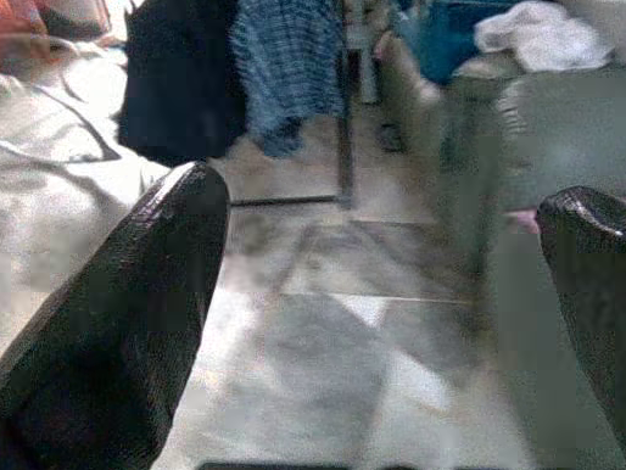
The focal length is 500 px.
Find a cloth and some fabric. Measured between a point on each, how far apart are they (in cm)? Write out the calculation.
Cloth: at (549, 42), depth ≈ 83.7 cm
Fabric: at (286, 35), depth ≈ 80.0 cm
Offset in the image plane ≈ 44.1 cm
Depth offset = 83.7 - 80.0 = 3.7 cm
Total distance = sqrt(offset in the image plane^2 + depth offset^2) = sqrt(44.1^2 + 3.7^2) = 44.3 cm
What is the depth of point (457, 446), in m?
0.846
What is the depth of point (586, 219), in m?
0.085
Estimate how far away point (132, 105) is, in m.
0.799
